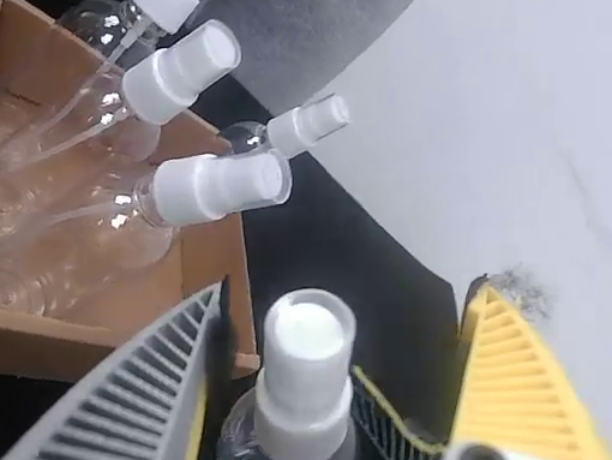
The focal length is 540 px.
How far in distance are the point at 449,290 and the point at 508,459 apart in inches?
29.07

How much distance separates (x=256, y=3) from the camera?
0.482 meters

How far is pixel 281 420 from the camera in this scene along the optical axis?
13.1 centimetres

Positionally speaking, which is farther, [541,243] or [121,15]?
[541,243]

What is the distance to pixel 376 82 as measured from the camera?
0.818 m

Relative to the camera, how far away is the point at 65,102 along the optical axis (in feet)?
0.922

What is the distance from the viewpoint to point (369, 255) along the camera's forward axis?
0.596m

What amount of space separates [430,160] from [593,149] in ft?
0.711

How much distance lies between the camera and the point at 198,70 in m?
0.189

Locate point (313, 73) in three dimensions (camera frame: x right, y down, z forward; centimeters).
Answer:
(0.9, -17.5, 60.8)

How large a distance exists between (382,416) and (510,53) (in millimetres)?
704

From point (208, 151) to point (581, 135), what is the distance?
2.037 ft

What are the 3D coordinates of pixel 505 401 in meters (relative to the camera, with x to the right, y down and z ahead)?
(0.033, 0.029, 0.093)

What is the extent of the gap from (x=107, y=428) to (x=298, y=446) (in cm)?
6.2

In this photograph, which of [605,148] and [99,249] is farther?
[605,148]

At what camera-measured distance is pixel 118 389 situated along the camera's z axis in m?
0.091

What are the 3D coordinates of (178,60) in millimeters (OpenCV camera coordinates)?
(-45, -59, 190)

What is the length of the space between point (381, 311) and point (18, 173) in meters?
0.386

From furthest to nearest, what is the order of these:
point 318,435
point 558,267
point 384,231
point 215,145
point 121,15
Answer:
point 558,267 > point 384,231 > point 215,145 > point 121,15 > point 318,435

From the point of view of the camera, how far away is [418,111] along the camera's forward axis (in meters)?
0.817

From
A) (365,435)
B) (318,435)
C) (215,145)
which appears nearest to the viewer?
(318,435)

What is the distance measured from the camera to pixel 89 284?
27.7 cm

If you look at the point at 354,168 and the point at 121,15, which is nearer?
the point at 121,15
